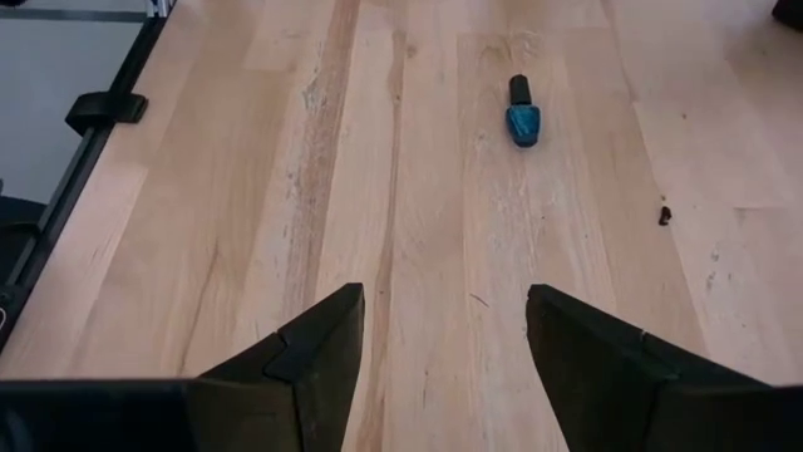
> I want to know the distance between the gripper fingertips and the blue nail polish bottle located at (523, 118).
232 mm
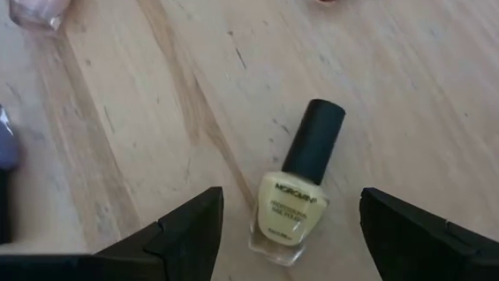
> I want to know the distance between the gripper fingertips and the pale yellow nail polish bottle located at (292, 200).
5 mm
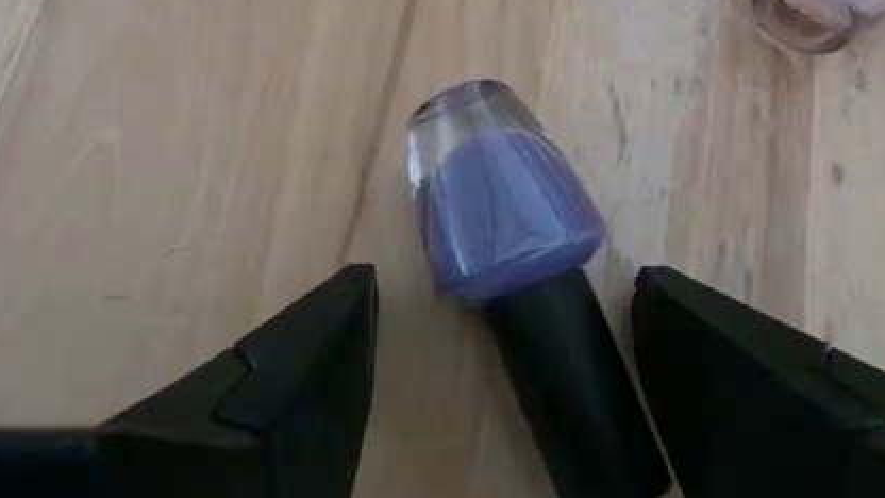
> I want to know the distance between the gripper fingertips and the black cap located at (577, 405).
23 mm
